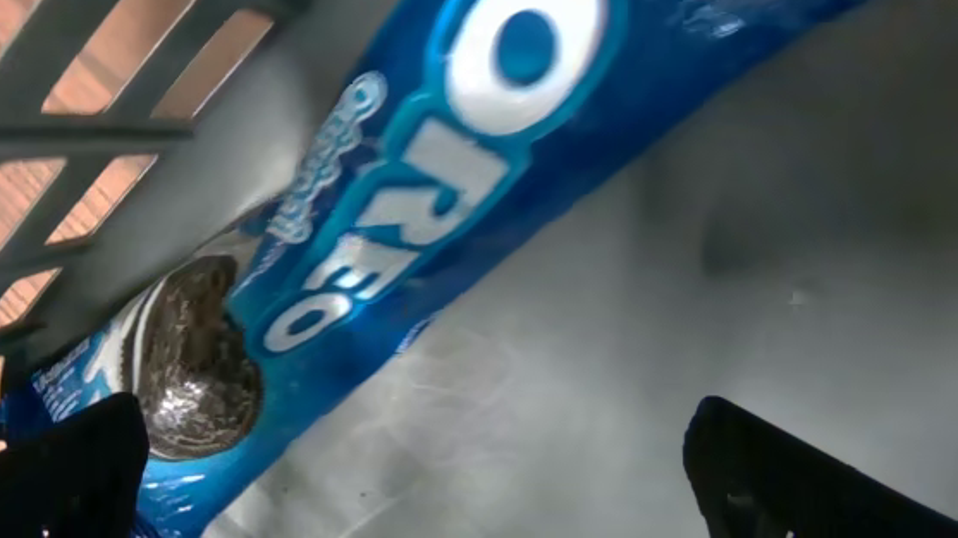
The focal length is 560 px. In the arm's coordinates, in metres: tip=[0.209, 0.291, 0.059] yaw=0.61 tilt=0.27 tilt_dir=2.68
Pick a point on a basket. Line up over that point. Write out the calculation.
Basket: at (683, 315)
Going straight down, the gripper lands at: (429, 333)
Offset right in the image: about 0.057 m
Offset up in the image: about 0.008 m
Image right, in the arm's axes = (cos(yaw), sin(yaw)) = (cos(0.61), sin(0.61)) = (0.820, 0.573)
Image up, in the arm's axes = (-sin(yaw), cos(yaw)) = (-0.573, 0.820)
Move = offset right * image right + offset up * image up = 0.057 * (0.820, 0.573) + 0.008 * (-0.573, 0.820) = (0.042, 0.039) m
Goal = tip + move = (0.209, 0.291) + (0.042, 0.039) = (0.251, 0.330) m
Length of the move = sqrt(0.042^2 + 0.039^2) = 0.057 m
Lined up to begin with (within 0.02 m)? 0.057 >= 0.02, so no
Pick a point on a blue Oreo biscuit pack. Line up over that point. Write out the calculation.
Blue Oreo biscuit pack: at (425, 177)
Going straight down, the gripper lands at: (429, 333)
Offset right in the image: about 0.002 m
Offset up in the image: about 0.041 m
Image right, in the arm's axes = (cos(yaw), sin(yaw)) = (cos(0.61), sin(0.61)) = (0.820, 0.573)
Image up, in the arm's axes = (-sin(yaw), cos(yaw)) = (-0.573, 0.820)
Move = offset right * image right + offset up * image up = 0.002 * (0.820, 0.573) + 0.041 * (-0.573, 0.820) = (-0.022, 0.035) m
Goal = tip + move = (0.209, 0.291) + (-0.022, 0.035) = (0.187, 0.326) m
Length of the move = sqrt((-0.022)^2 + 0.035^2) = 0.041 m
Lined up to begin with (within 0.02 m)? 0.041 >= 0.02, so no
